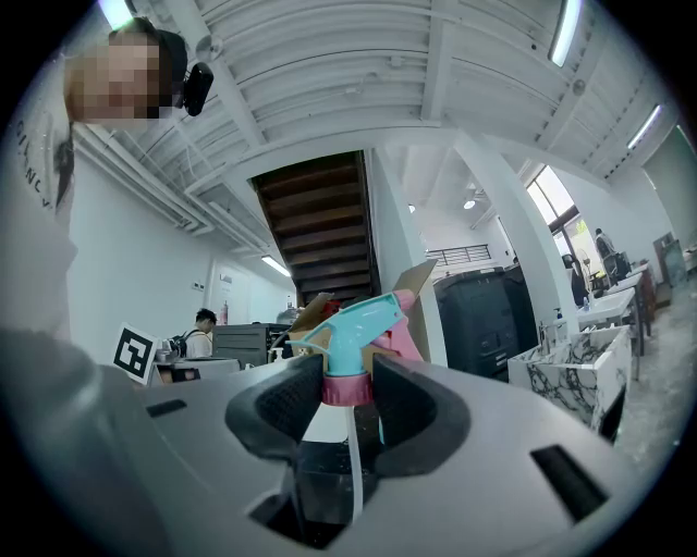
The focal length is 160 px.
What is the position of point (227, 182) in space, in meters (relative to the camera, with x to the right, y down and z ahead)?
(-1.297, -1.012, 1.392)

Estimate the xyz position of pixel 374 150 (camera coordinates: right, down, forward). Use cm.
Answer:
(26.1, -123.8, 138.0)

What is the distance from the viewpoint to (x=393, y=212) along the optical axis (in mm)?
1181

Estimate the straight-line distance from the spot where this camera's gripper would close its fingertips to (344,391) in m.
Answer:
0.026

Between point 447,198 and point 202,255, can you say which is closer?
point 202,255

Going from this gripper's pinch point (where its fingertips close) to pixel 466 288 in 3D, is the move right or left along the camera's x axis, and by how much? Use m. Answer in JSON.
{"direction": "right", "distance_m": 0.781}

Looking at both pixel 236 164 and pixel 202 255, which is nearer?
pixel 236 164

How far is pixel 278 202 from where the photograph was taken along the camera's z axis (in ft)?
5.926

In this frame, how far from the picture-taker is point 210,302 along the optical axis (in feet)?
7.169

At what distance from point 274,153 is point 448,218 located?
6539 mm

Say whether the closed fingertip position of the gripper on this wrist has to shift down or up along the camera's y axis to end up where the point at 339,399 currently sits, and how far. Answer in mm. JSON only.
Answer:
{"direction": "down", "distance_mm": 21}

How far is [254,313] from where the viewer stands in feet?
10.462

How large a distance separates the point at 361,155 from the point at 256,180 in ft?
3.940

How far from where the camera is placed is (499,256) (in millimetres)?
4831

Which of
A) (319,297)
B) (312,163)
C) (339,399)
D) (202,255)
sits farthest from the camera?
(202,255)

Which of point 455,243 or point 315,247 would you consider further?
point 455,243

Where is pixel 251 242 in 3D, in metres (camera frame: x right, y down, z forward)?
(-1.615, -0.569, 2.494)

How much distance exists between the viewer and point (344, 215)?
1.898m

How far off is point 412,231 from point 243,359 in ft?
4.532

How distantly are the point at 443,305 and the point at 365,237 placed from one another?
136.5cm

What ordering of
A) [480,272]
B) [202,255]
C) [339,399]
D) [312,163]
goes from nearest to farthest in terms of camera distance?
[339,399] → [480,272] → [312,163] → [202,255]

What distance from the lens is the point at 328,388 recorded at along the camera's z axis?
0.089 m

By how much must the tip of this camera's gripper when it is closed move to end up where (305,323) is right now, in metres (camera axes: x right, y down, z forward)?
(-0.223, 0.208, 0.757)

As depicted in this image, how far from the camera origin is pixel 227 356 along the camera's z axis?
0.911 m

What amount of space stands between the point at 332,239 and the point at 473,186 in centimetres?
594.6

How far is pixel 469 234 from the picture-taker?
552.5 centimetres

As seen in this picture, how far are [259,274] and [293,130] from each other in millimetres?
3113
